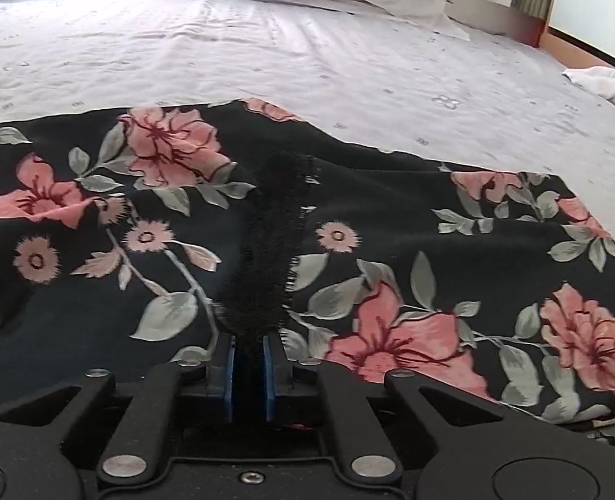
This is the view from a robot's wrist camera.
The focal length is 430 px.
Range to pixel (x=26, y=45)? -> 52 cm
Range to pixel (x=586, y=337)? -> 22 cm
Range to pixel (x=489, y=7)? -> 152 cm
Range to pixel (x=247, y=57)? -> 53 cm
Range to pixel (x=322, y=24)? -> 84 cm
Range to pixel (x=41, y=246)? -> 18 cm
